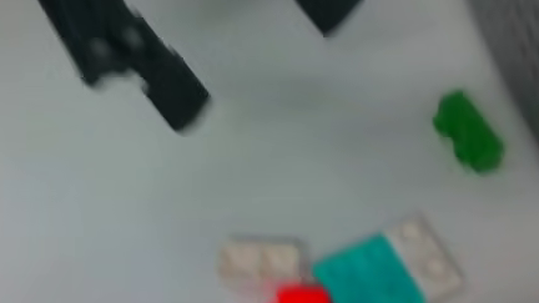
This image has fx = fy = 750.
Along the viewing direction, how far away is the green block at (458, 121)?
29.3 centimeters
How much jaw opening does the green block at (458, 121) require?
1.5 centimeters
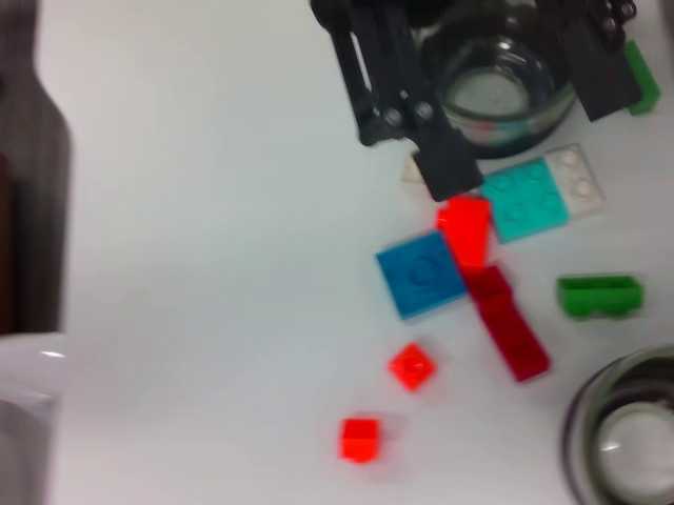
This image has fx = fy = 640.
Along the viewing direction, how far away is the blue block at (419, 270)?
28.2 centimeters
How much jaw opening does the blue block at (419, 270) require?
3.1 centimeters
